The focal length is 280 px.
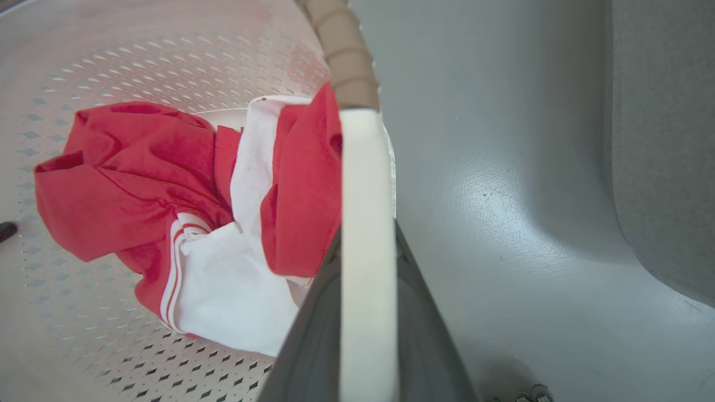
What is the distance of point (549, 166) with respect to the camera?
30.2 centimetres

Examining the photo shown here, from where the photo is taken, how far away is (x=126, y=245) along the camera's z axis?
0.179 meters

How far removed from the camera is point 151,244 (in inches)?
7.28

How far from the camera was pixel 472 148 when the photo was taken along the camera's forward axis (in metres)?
0.316

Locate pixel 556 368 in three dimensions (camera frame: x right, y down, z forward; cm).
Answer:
(23.7, 20.2, 31.6)

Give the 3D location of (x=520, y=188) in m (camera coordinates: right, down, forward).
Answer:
(0.186, -0.013, 0.310)

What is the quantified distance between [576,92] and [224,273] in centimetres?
38.3

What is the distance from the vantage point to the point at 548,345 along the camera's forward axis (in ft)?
1.037

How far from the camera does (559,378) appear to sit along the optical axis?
1.034ft

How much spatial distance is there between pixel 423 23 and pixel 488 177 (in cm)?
19.1

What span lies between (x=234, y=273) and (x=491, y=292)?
0.287 m

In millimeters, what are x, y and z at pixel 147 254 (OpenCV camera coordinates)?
(-146, 38, 186)

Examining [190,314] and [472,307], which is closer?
[190,314]

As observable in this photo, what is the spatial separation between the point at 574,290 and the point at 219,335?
0.367m

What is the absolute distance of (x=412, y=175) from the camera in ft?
1.080

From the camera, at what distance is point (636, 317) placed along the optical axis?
0.299 m

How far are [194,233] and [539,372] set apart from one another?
15.78 inches

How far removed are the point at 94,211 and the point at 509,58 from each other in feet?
1.320

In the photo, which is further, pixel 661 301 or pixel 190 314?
pixel 661 301

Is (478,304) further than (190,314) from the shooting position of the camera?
Yes

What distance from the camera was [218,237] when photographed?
6.82 inches
